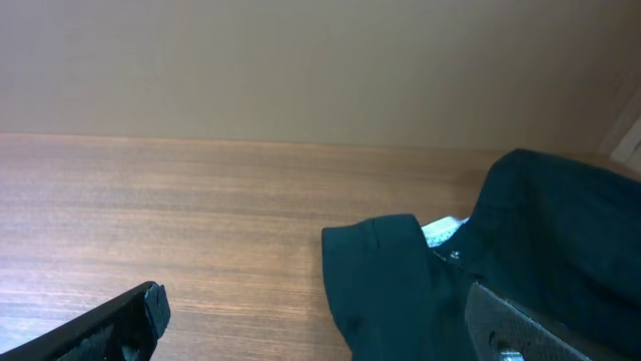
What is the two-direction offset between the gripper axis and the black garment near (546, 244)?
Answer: right: 220 millimetres and down: 115 millimetres
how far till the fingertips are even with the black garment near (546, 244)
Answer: 187 millimetres
